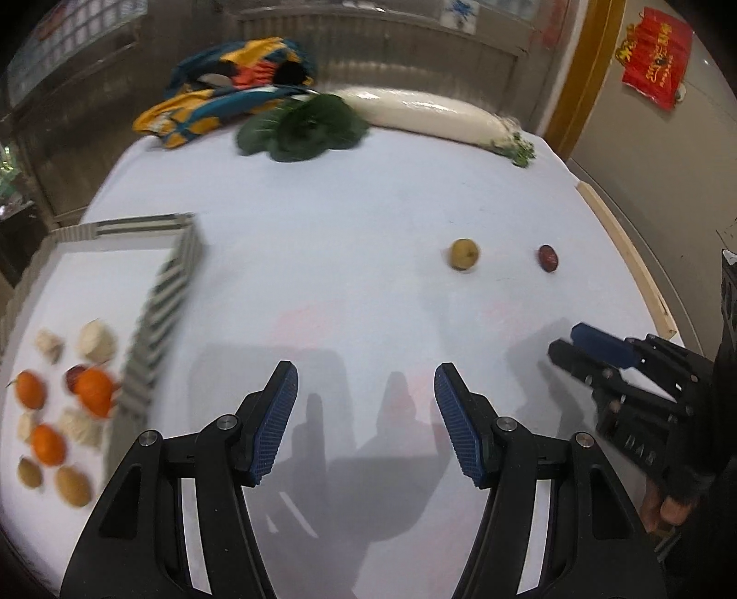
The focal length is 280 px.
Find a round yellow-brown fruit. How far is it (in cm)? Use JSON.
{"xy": [464, 254], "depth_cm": 20.5}
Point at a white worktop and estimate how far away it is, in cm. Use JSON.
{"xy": [346, 231], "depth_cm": 23.1}
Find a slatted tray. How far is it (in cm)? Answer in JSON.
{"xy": [182, 263], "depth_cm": 16.8}
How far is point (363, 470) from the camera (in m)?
0.130
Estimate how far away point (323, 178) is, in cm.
27.6
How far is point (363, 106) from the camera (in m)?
0.342
